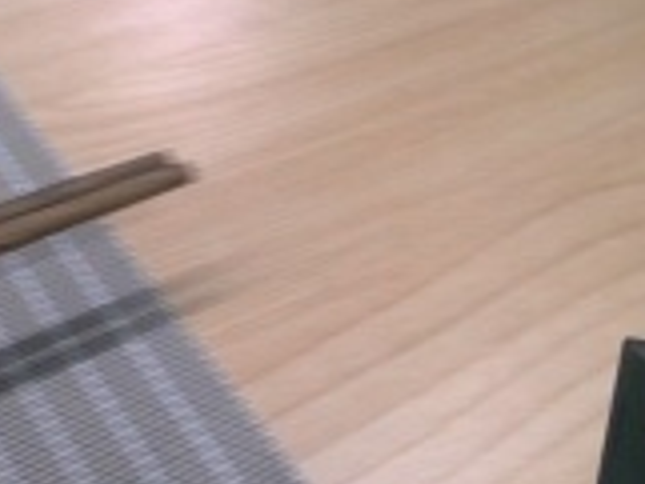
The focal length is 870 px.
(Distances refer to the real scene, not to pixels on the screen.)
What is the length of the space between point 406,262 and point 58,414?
92mm

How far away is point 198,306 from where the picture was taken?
0.651 feet

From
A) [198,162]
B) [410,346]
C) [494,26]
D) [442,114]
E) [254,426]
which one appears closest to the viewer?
[254,426]

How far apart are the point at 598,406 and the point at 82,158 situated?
0.449 ft

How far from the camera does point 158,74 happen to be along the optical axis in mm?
252

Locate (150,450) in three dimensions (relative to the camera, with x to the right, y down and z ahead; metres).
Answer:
(-0.035, 0.042, 0.171)

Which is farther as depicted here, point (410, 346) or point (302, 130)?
point (302, 130)

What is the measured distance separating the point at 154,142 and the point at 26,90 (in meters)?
0.041

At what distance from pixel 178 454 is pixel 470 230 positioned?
0.320ft

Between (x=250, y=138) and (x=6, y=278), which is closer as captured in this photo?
(x=6, y=278)

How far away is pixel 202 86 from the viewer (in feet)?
0.823

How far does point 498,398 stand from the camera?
196mm

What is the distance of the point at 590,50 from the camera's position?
289mm

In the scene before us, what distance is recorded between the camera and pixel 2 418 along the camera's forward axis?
0.169 metres

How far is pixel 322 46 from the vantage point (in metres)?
0.271

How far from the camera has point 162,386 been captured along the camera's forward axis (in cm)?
18.2

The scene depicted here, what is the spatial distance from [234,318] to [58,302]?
4.0cm

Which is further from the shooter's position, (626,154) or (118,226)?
(626,154)

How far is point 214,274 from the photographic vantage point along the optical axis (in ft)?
0.675

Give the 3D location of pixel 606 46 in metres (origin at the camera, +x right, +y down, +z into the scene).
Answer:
(0.083, -0.058, 0.291)

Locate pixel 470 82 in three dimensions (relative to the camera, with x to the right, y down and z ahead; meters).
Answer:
(0.041, -0.045, 0.270)

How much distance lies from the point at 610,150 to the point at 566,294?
57mm

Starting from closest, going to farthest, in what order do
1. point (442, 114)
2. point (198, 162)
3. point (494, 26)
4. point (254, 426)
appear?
point (254, 426) → point (198, 162) → point (442, 114) → point (494, 26)
